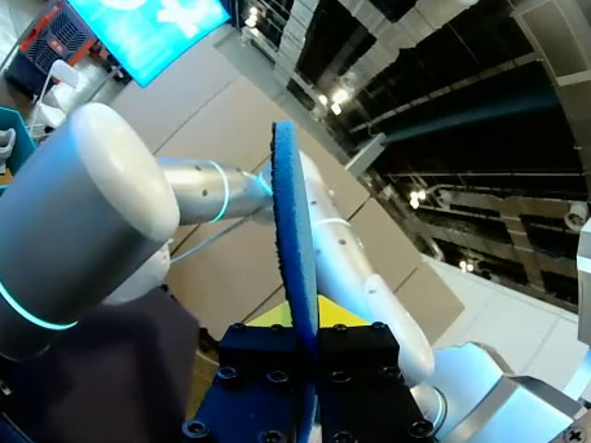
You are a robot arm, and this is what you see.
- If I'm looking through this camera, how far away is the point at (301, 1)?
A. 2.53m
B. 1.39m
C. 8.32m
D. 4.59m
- D
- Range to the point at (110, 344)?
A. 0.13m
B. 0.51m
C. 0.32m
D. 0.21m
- B
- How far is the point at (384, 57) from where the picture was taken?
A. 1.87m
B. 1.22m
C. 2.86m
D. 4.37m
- D
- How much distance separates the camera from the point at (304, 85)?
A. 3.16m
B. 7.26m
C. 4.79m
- B
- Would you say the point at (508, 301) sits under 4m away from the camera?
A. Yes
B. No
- A
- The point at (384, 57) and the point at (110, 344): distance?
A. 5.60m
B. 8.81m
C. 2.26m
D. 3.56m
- A
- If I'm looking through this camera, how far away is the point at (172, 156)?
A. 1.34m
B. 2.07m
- B
